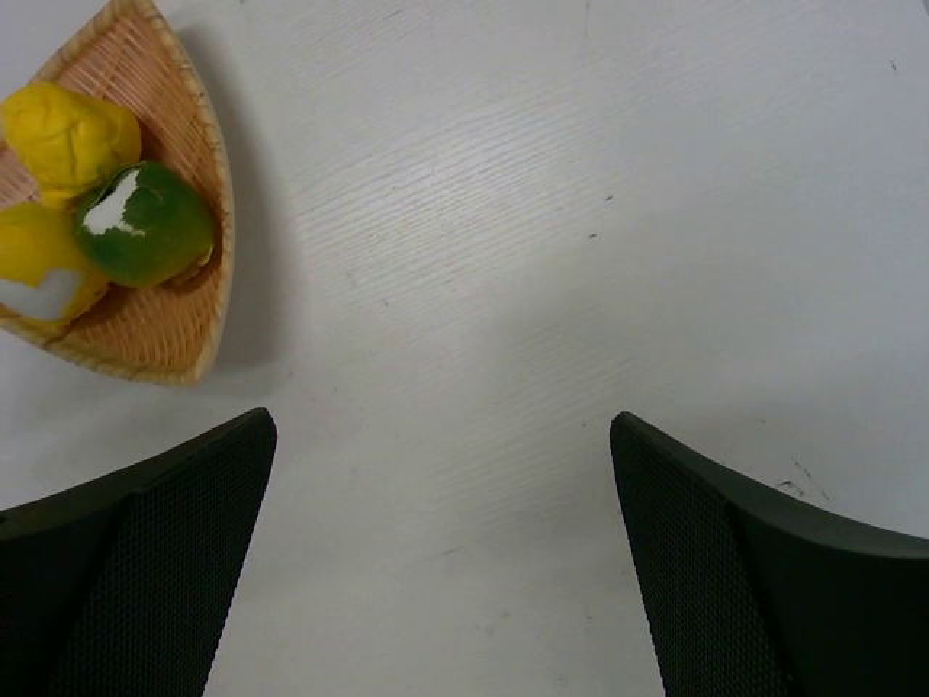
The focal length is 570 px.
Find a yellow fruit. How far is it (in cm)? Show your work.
Location: (73, 138)
Opposite edges: (23, 162), (112, 103)
Apparent size = sqrt((112 - 23)**2 + (162 - 103)**2) = 107 px
True size ~ 5.6 cm
Depth = focal length * true size / apparent size = 570 * 5.6 / 107 = 29.8 cm
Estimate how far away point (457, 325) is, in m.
0.337
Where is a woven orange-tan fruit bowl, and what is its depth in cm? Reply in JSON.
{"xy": [150, 334], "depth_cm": 34.5}
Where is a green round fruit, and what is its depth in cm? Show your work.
Location: (147, 225)
Opposite edges: (94, 265), (196, 193)
Apparent size = sqrt((196 - 94)**2 + (265 - 193)**2) = 125 px
True size ~ 6.6 cm
Depth = focal length * true size / apparent size = 570 * 6.6 / 125 = 30.1 cm
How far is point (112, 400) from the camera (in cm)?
38.6
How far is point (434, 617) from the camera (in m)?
0.359
